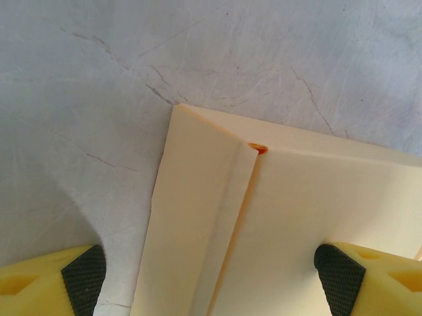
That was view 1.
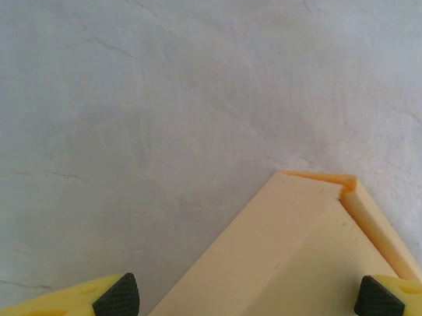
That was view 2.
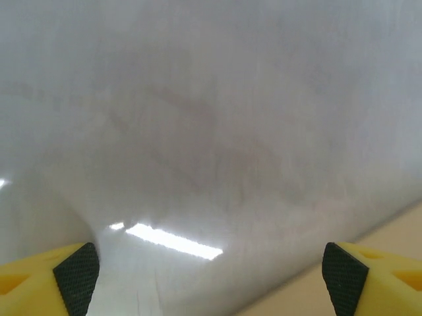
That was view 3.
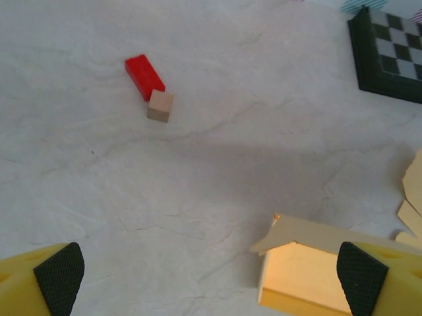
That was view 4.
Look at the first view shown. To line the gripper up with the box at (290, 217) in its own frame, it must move 22 millimeters up.
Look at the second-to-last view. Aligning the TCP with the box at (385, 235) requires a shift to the right.
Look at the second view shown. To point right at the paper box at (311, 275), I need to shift 18 millimeters to the right and 11 millimeters up.
